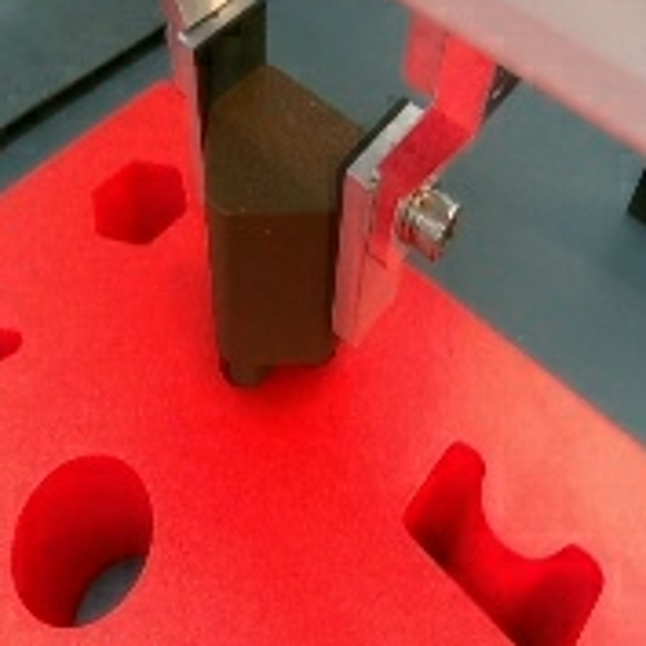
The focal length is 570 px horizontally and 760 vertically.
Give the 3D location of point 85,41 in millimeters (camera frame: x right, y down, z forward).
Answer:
(-136, -122, 319)

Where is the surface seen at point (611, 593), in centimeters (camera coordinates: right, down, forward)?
(6.5, 4.6, 13.5)

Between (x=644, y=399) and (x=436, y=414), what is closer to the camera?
(x=436, y=414)

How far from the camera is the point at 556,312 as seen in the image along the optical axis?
0.807 ft

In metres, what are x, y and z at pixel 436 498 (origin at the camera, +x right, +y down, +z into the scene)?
(0.031, 0.037, 0.161)

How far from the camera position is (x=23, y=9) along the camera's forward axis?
298mm

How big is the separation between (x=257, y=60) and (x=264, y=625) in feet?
0.327

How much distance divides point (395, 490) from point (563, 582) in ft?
0.147

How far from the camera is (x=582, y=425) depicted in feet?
0.518

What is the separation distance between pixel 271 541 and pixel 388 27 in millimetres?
290

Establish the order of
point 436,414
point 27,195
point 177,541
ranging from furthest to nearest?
point 27,195
point 436,414
point 177,541

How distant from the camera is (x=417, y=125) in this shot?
11.1 centimetres

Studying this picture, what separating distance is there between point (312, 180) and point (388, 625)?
76 millimetres

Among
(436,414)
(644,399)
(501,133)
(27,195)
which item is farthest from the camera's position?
(501,133)

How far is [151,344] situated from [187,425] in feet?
0.083

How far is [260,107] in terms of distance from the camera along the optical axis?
134 millimetres

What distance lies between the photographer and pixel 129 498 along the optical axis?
0.156 metres

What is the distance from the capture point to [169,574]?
0.131m

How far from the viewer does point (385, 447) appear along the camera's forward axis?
0.152 meters

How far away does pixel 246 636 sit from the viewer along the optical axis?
125mm

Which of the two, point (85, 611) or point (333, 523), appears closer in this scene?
point (333, 523)

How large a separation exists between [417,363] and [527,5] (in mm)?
99

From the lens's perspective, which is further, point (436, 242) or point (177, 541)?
point (177, 541)
